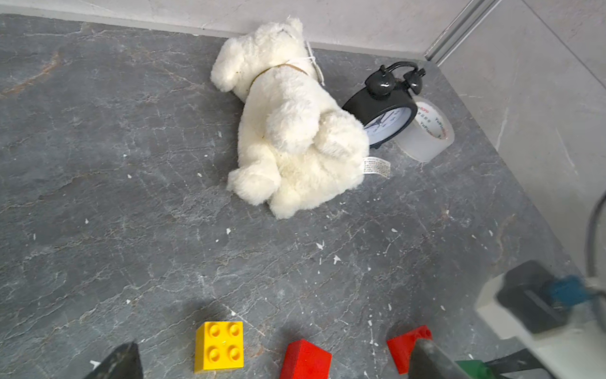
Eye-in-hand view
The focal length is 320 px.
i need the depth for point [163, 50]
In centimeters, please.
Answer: 42.4 cm.
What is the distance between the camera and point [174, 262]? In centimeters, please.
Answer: 30.3 cm.
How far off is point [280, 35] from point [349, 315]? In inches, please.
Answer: 12.3 in.
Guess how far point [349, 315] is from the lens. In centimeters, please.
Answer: 36.6 cm.
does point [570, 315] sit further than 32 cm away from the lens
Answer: Nope.
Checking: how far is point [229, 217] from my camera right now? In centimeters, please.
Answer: 35.4 cm.
